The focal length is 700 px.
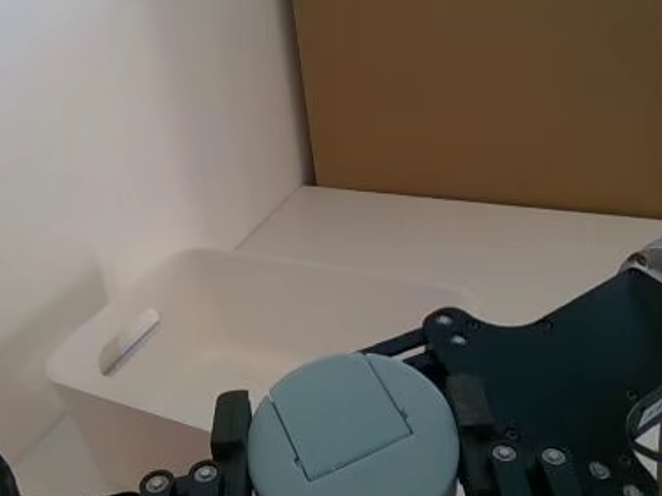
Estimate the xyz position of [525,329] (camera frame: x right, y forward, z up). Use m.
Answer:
(0.067, 0.242, -0.028)

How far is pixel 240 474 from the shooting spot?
0.169 m

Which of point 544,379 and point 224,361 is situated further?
point 224,361

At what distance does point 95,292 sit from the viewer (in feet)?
2.199

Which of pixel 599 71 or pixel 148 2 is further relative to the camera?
pixel 599 71

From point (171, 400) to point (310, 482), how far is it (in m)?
0.504

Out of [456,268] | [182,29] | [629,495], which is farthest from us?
[456,268]

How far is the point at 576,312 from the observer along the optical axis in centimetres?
24.8

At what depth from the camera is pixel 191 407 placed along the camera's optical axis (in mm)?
637

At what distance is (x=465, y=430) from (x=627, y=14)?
67.5 cm

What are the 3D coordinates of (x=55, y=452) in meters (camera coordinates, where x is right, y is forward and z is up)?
(-0.240, 0.617, -0.178)

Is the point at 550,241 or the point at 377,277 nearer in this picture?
the point at 377,277

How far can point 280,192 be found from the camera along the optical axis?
96.6 cm

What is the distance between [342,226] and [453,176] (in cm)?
15.7

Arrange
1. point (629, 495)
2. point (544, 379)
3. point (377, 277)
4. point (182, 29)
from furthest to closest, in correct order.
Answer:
point (182, 29) > point (377, 277) > point (544, 379) > point (629, 495)

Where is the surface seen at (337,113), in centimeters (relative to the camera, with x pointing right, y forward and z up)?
(0.8, 92.4, 18.2)

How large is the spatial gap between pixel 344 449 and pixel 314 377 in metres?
0.020

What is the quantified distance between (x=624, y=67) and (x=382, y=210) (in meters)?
0.336

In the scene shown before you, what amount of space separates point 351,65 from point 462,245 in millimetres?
271

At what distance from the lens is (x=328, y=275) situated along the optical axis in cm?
60.5

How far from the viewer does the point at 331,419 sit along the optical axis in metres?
0.175

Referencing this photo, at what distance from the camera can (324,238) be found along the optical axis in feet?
2.854

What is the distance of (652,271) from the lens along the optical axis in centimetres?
26.2
